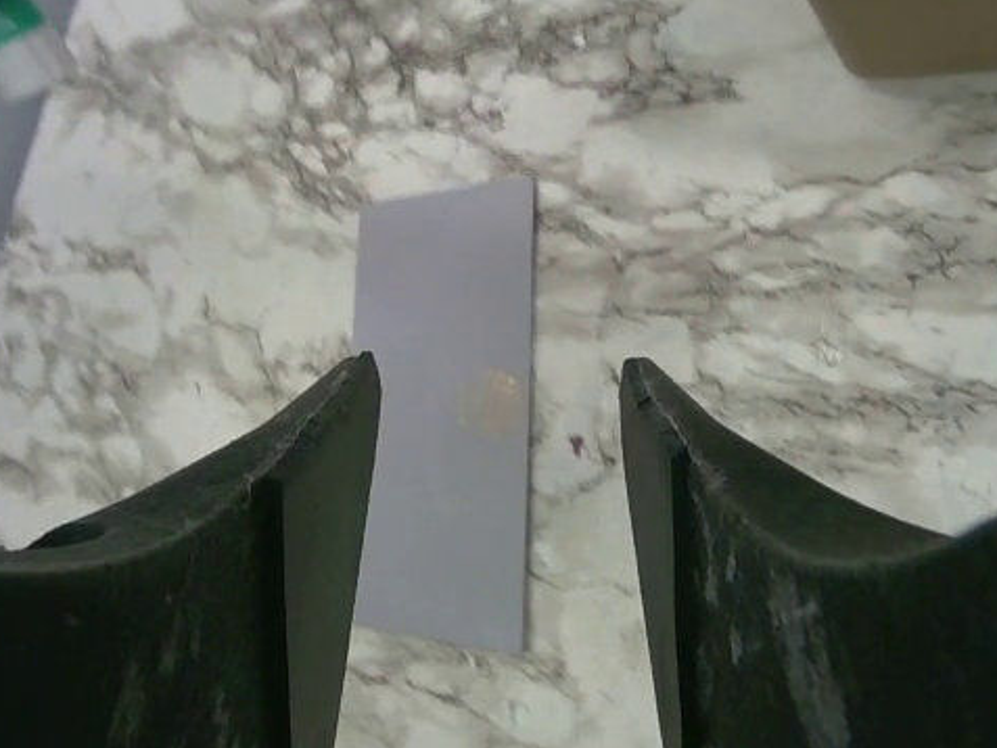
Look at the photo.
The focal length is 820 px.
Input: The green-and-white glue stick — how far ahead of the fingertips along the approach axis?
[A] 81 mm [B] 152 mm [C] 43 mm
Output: [A]
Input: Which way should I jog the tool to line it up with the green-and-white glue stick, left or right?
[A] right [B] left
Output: [B]
